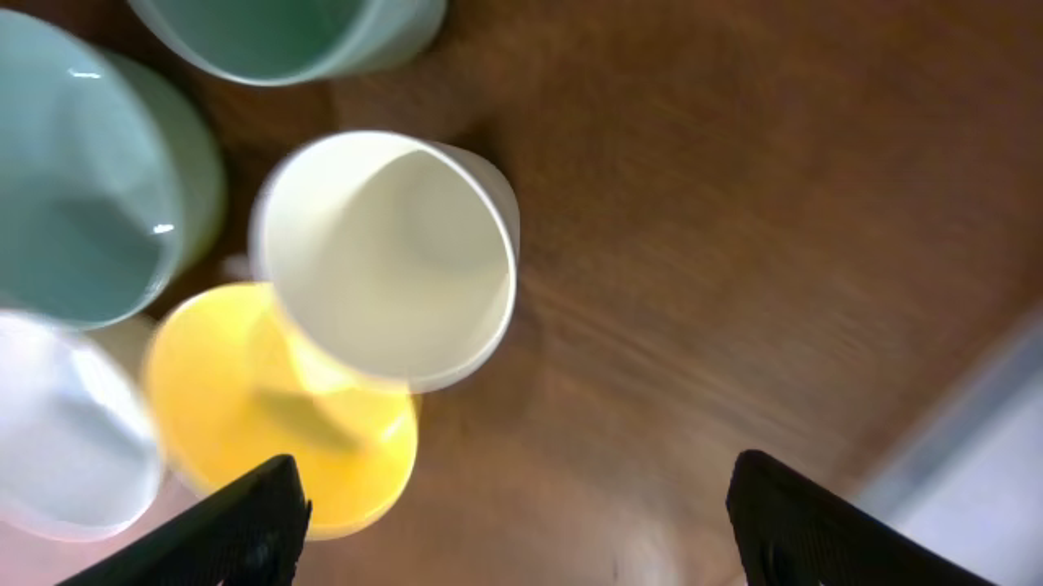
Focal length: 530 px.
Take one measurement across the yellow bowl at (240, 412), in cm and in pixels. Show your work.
True size ~ 12.3 cm
Edge pixels: (158, 331), (390, 505)
Size in the image = sqrt((390 - 158)**2 + (505 - 331)**2) = 290 px
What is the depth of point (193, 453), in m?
0.24
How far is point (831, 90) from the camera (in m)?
0.20
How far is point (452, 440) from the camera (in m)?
0.27
